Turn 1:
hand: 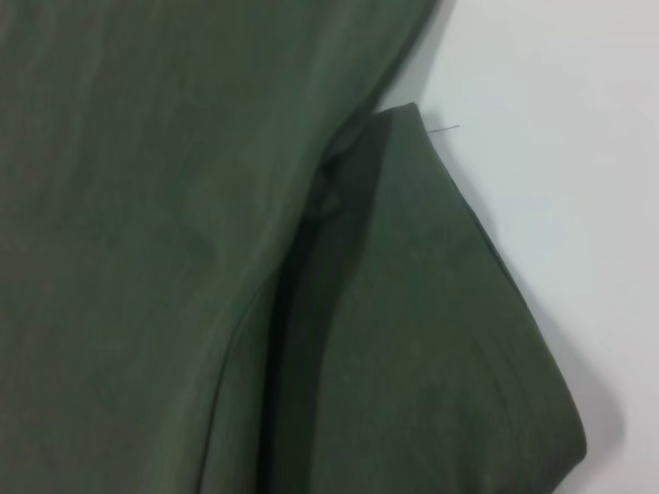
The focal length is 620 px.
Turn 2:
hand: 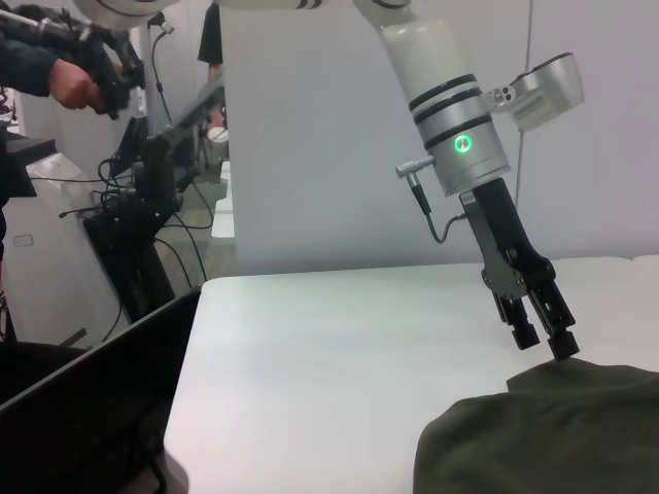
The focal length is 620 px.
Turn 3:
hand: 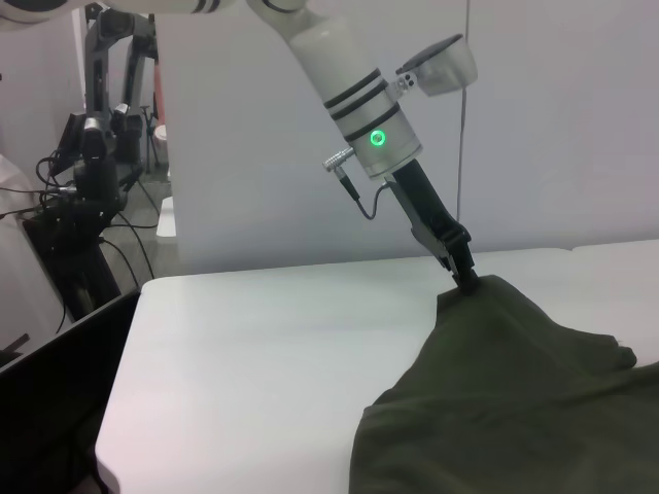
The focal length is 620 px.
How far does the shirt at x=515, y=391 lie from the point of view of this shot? 51.7 centimetres.
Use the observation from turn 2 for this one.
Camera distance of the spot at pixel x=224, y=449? About 46.8 centimetres from the camera.
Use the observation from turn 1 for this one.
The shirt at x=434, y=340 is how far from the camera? 21.8 centimetres.
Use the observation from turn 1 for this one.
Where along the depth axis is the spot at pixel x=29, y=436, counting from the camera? The spot at pixel x=29, y=436 sits about 22.4 centimetres away.
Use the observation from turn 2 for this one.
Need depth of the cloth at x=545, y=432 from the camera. 46.5 centimetres or so.
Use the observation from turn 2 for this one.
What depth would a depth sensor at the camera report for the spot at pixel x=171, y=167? Estimated at 158.4 centimetres.
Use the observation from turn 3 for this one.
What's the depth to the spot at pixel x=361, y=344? About 62.2 centimetres.
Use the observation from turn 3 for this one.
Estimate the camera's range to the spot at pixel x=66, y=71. Around 356.1 centimetres.
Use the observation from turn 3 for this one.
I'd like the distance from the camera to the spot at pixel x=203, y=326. Looks like 67.1 centimetres.
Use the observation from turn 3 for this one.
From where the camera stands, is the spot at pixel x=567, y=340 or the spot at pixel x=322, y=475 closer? The spot at pixel x=322, y=475 is nearer.
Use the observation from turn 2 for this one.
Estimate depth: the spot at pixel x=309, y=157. It's about 83.6 centimetres away.
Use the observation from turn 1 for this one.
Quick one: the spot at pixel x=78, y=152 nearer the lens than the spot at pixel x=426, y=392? no
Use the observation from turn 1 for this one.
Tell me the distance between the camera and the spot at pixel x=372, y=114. 25.9 centimetres, roughly.
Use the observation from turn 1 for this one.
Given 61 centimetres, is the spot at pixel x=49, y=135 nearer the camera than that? yes
